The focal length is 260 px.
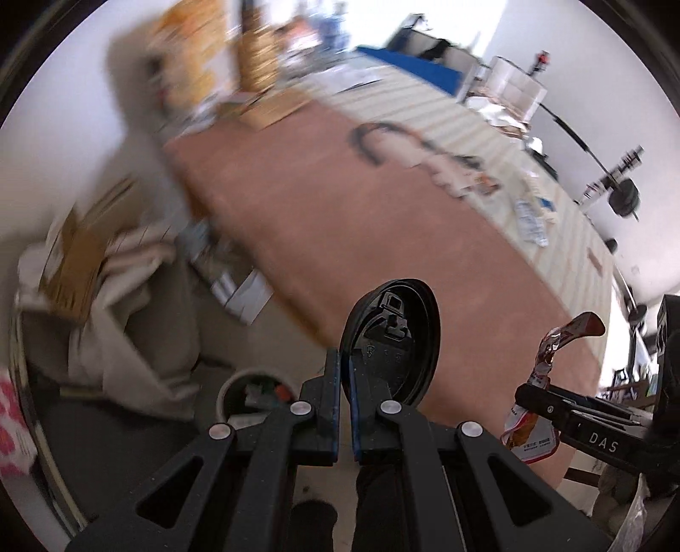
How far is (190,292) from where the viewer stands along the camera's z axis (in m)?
0.568

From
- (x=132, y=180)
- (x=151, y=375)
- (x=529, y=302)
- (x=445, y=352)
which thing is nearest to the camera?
(x=445, y=352)

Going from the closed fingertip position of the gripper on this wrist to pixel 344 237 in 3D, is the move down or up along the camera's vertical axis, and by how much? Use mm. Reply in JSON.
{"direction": "up", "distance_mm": 97}

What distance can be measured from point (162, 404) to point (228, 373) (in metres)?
0.323

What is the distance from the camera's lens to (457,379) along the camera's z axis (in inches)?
10.85

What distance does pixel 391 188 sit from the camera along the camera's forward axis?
372 millimetres

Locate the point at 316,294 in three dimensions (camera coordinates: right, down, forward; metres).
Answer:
(-0.027, 0.008, 0.292)

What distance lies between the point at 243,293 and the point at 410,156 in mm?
797

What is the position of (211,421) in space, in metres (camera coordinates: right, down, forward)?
(-0.479, 0.498, 0.792)

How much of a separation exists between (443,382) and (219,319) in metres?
0.897

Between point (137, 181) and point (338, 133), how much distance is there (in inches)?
23.12

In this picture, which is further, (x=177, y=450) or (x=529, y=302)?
(x=177, y=450)

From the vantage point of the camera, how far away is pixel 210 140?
1.211 ft

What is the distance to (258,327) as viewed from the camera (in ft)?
3.159

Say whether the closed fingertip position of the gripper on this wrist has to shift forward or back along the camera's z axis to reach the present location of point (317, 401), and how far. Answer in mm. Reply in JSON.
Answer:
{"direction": "back", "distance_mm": 46}

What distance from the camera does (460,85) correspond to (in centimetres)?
77.1

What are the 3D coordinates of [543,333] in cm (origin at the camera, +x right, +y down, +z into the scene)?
(32.3, 7.3, 31.9)

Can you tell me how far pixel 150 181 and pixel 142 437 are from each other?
71.5 cm

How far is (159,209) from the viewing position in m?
0.607

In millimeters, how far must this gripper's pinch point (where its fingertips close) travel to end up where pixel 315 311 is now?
158

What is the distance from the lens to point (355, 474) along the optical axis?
0.749 m

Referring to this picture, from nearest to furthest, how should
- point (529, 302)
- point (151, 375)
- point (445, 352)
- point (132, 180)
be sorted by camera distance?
point (445, 352)
point (529, 302)
point (151, 375)
point (132, 180)

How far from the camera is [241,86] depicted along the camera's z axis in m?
0.412

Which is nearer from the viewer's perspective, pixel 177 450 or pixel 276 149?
pixel 276 149

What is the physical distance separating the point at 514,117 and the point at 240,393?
2.048m

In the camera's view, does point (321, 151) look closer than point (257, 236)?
No

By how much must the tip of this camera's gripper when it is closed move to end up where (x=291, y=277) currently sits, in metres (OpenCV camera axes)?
(-0.056, -0.046, 0.165)
